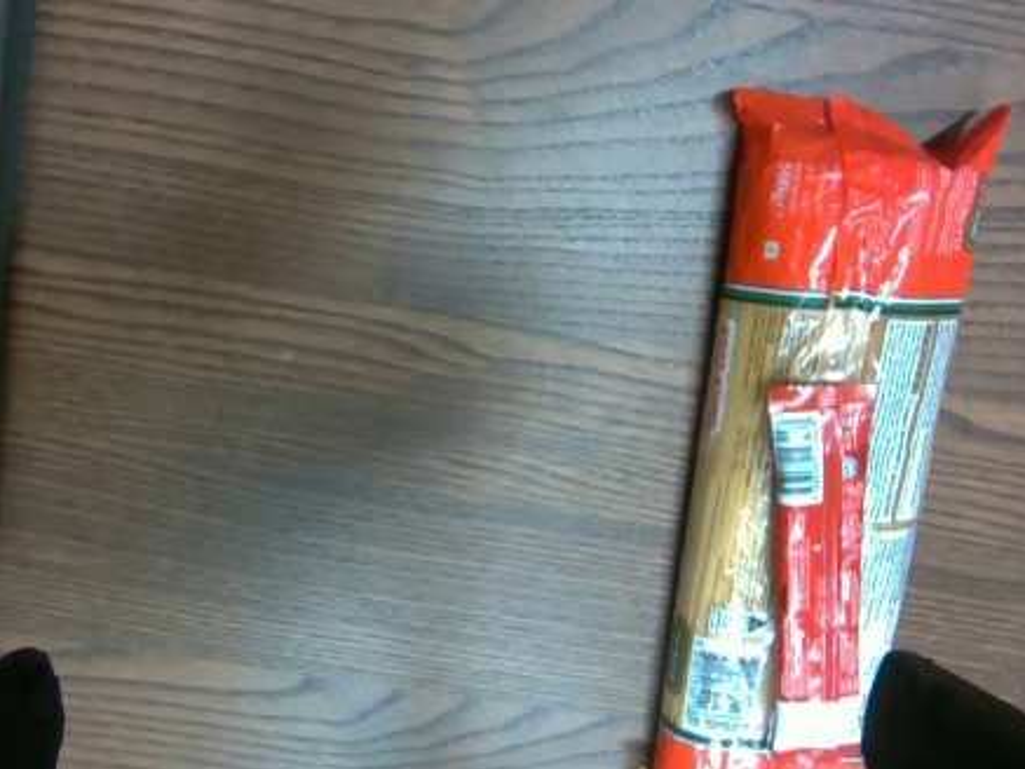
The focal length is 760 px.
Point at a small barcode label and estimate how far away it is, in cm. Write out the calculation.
Position in the image: (793, 425)
Opposite edges: (797, 413), (797, 505)
Apparent size = 505 - 413 = 92 px
True size ≈ 3.2 cm
Distance from the camera = focal length · true size / apparent size = 760 · 3.2 / 92 = 26.4 cm
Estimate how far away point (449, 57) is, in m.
0.263
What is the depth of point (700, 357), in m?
0.292
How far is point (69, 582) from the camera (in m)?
0.317
